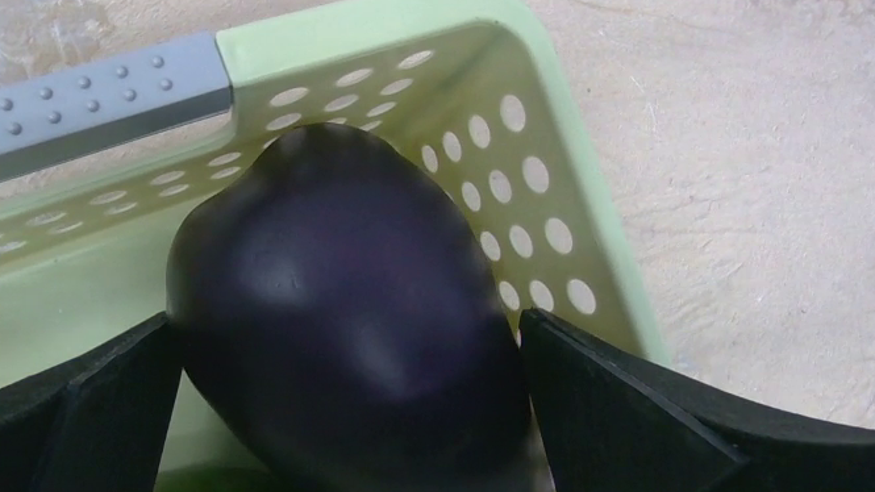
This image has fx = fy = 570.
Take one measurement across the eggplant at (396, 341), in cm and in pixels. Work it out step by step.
Actual span ≈ 6.5 cm
Endpoints: (210, 404), (501, 307)
Span in pixels = √((501 - 210)² + (404 - 307)²) = 307 px
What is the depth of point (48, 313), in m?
0.165
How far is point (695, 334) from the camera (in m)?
0.219
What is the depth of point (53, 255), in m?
0.165
